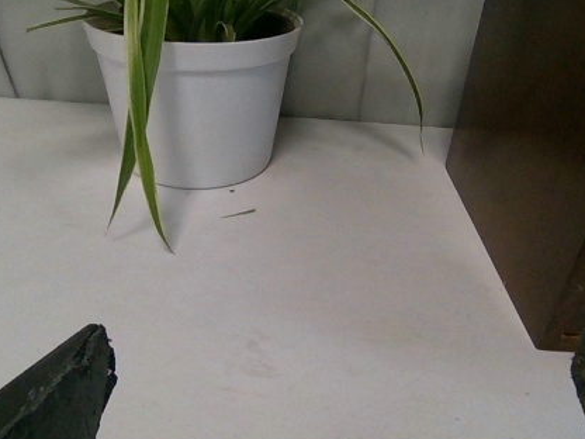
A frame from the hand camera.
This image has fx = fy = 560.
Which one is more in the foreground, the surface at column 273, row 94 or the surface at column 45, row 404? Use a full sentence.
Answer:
When the surface at column 273, row 94 and the surface at column 45, row 404 are compared by distance to the camera, the closer is the surface at column 45, row 404.
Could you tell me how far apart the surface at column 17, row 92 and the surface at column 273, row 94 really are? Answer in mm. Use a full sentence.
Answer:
The distance separating the surface at column 17, row 92 and the surface at column 273, row 94 is roughly 352 millimetres.
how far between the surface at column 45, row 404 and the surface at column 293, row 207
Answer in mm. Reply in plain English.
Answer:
Straight-line distance, the surface at column 45, row 404 to the surface at column 293, row 207: 407 millimetres.
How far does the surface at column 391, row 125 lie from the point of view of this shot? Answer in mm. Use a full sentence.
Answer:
The camera is separated from the surface at column 391, row 125 by 640 millimetres.
